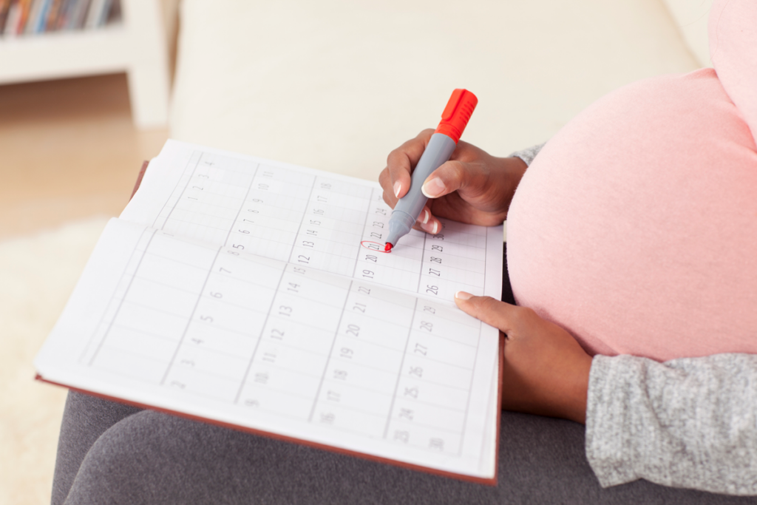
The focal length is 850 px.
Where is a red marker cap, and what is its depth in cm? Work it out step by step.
Pixel: (457, 114)
Edge pixels: (446, 135), (468, 91)
Apparent span = √((468 - 446)² + (135 - 91)²) = 49 px
Real span ≈ 3.6 cm
Depth = focal length · real span / apparent span = 850 · 3.6 / 49 = 62.4 cm
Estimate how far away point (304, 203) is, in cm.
63.1
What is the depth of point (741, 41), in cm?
56.1
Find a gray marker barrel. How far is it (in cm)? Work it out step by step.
Pixel: (432, 162)
Edge pixels: (386, 250), (468, 91)
Apparent span = √((468 - 386)² + (250 - 91)²) = 179 px
Real span ≈ 13.0 cm
Depth = focal length · real span / apparent span = 850 · 13.0 / 179 = 61.7 cm
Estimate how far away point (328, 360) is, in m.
0.509
